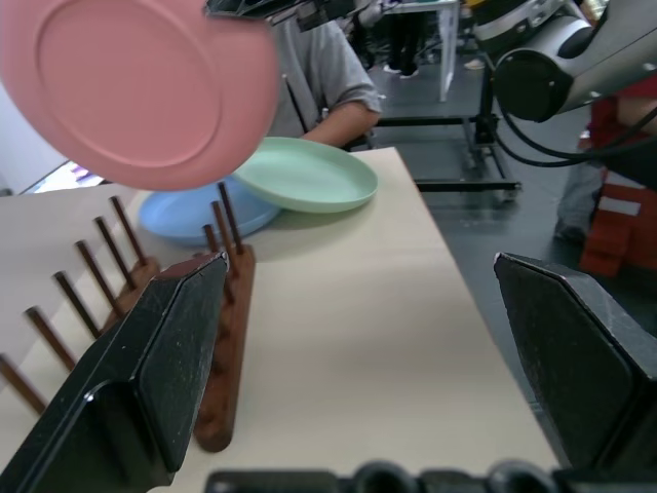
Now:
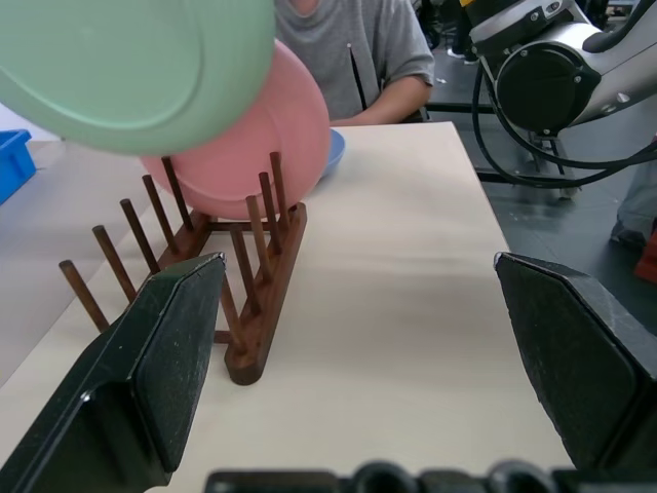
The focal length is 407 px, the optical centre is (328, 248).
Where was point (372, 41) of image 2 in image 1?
[305, 73]
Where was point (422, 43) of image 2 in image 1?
[358, 73]
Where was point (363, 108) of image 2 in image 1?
[305, 132]
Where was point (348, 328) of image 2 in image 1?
[314, 374]
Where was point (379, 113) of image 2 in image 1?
[321, 136]
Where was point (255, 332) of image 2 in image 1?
[217, 394]
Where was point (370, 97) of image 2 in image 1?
[310, 122]
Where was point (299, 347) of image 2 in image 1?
[265, 403]
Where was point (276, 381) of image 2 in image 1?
[245, 444]
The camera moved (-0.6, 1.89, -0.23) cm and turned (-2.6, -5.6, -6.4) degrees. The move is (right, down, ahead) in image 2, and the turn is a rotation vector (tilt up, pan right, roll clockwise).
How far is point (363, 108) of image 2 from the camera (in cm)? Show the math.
Same point in image 1: (305, 132)
Lens distortion: small
Without the rotation = (305, 132) rotated by (2.6, 5.6, 6.4) degrees = (359, 112)
Disparity in x = 359 - 363 = -4 px, too small to triangulate
Depth ≈ 93.8 cm
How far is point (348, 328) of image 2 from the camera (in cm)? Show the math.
Same point in image 1: (314, 374)
Lens distortion: small
Without the rotation = (314, 374) rotated by (2.6, 5.6, 6.4) degrees = (341, 354)
Disparity in y = 354 - 328 = 26 px
Pixels from centre = 354 - 248 = 106 px
Depth = (focal length · move down - pixels from centre · move ahead) / disparity = (407 · 1.89 - 106 · (-0.23)) / 26 = (769.23 - (-24.38)) / 26 = 793.61 / 26 = 30.5 cm
